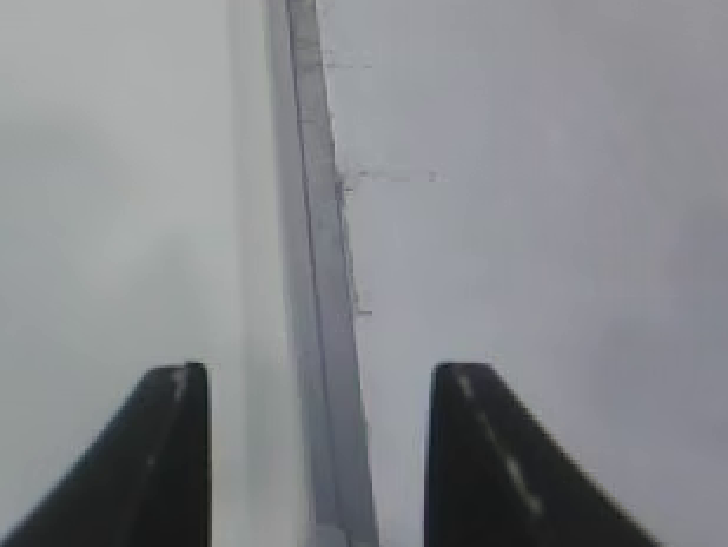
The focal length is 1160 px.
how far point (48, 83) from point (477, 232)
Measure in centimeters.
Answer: 16.1
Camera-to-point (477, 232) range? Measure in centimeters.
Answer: 38.4
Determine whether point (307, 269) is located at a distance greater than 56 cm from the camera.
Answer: No.
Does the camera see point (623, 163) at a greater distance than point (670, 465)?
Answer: Yes.
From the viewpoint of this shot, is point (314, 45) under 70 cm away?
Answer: Yes.
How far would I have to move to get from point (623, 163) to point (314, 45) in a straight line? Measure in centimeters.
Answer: 11.8
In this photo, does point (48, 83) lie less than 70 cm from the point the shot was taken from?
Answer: Yes.
